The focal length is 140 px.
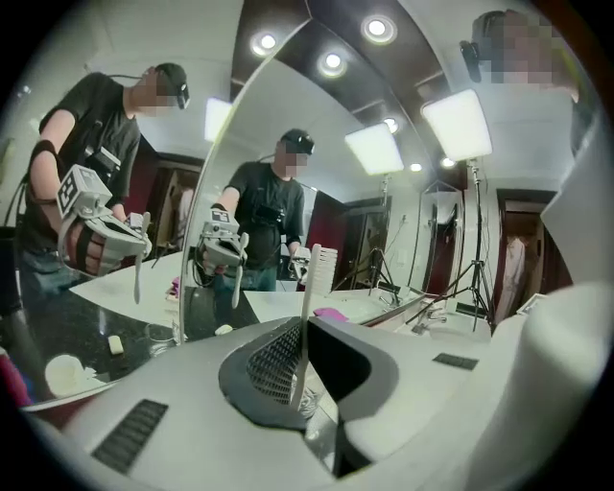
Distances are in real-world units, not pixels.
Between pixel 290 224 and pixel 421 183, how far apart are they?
54.81 inches

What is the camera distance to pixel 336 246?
7.001ft

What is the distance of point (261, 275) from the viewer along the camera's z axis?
2.858ft

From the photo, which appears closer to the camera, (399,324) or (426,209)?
(399,324)

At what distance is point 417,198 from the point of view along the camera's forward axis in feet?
4.43

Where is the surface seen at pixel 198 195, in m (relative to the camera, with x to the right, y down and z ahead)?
(-0.131, -0.059, 0.151)

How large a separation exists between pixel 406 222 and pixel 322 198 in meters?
1.11

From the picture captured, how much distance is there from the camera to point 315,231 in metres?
1.92

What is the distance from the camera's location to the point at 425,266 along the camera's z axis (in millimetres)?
1247

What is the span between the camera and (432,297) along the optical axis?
922 mm

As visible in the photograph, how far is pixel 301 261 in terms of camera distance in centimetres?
73.5

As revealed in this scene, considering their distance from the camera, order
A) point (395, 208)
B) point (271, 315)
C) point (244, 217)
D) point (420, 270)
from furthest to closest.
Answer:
point (395, 208) > point (420, 270) > point (244, 217) > point (271, 315)

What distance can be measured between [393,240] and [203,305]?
1.81m

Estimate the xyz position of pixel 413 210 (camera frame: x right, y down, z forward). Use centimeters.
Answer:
(124.4, -36.6, 137.8)

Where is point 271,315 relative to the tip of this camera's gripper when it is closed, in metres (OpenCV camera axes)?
(-0.152, 0.272, 0.482)

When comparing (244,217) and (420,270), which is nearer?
(244,217)

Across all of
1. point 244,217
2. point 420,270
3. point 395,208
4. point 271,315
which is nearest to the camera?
point 271,315

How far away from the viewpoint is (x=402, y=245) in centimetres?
143.5

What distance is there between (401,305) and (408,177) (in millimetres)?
1263

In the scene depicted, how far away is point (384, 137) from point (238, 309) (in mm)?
1214

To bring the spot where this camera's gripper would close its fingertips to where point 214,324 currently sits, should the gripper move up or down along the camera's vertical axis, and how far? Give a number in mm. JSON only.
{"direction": "down", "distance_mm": 232}

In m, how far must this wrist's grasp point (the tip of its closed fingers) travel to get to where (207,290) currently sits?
0.78

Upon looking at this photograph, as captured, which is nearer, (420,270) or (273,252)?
(273,252)

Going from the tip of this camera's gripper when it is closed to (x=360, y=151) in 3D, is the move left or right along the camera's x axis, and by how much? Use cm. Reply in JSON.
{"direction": "right", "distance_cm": 38.5}

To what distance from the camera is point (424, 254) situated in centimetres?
127.3

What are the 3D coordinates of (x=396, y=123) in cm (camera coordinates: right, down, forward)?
(60.0, -77.3, 67.3)

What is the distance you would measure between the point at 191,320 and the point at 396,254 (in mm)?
1809
